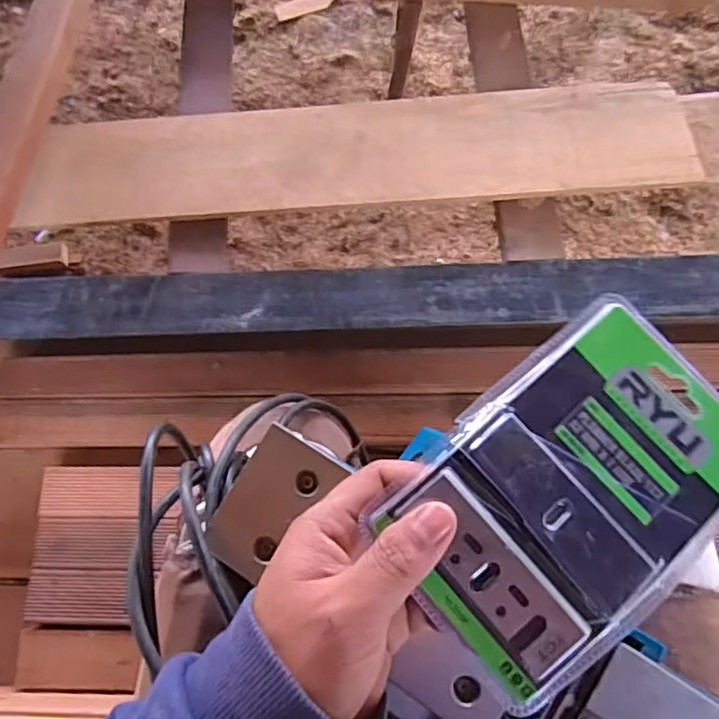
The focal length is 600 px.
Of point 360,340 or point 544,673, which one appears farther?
point 360,340

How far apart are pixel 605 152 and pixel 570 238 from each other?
1083mm

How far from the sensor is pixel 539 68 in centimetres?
228.1

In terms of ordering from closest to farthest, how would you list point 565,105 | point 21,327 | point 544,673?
point 544,673, point 21,327, point 565,105

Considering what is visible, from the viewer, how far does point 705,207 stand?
6.793 ft

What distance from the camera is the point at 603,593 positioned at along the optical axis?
0.241m

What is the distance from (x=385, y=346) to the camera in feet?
3.049

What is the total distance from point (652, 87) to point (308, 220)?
45.34 inches

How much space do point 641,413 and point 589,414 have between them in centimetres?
2.3

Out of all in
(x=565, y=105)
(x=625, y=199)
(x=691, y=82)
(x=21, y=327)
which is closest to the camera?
(x=21, y=327)

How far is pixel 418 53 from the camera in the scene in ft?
7.515

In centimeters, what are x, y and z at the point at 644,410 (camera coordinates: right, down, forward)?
(12.1, 2.2, 27.2)

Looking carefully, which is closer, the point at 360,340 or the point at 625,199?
the point at 360,340

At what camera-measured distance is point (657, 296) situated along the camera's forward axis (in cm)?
91.6

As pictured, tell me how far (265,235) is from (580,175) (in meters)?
1.202

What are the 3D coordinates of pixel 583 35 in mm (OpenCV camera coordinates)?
(832, -1220, 2341)

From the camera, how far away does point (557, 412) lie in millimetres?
265

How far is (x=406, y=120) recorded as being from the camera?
0.982 metres

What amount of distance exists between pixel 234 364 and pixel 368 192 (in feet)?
1.098

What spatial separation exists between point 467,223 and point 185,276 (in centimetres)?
130.5

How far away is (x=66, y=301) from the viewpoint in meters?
0.871

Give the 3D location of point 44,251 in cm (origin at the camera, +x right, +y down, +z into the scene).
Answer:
(-101.2, -34.8, 185.6)

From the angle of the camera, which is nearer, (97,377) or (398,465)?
(398,465)
